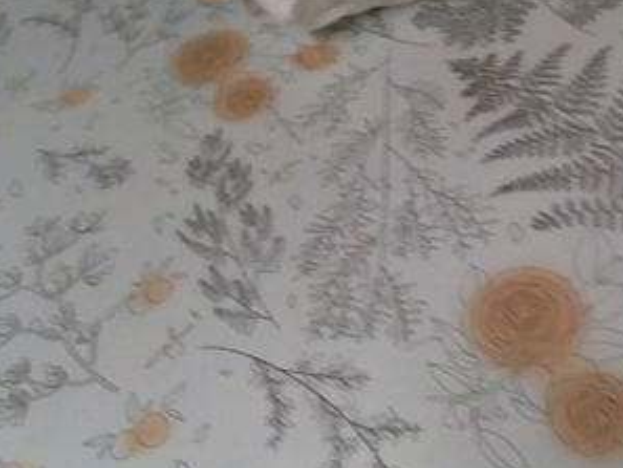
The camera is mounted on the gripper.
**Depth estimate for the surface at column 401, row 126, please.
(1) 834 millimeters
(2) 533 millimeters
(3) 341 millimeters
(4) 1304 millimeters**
3

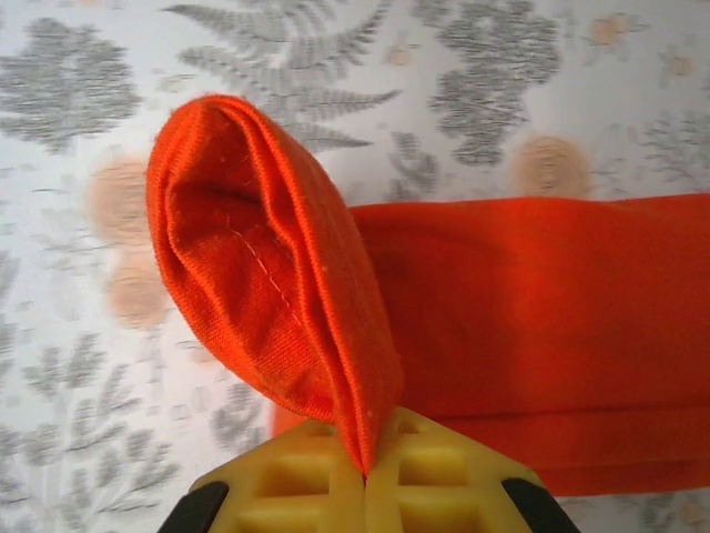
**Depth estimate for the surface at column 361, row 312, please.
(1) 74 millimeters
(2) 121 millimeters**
1

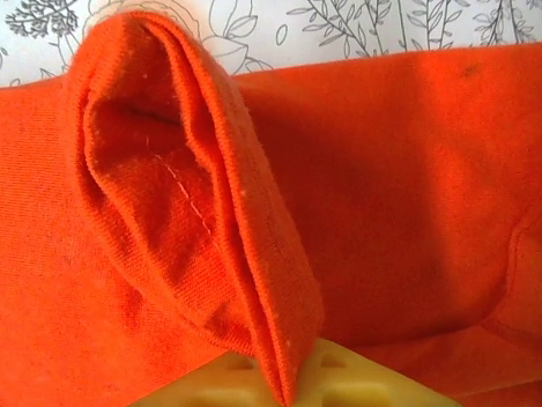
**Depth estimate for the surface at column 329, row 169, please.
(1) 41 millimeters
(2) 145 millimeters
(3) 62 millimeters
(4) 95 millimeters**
2

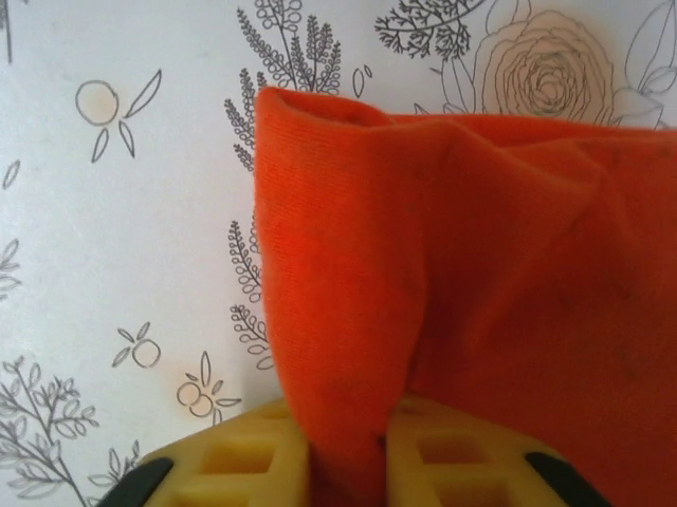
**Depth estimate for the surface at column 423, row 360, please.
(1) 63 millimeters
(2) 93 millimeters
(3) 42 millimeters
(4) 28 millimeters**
2

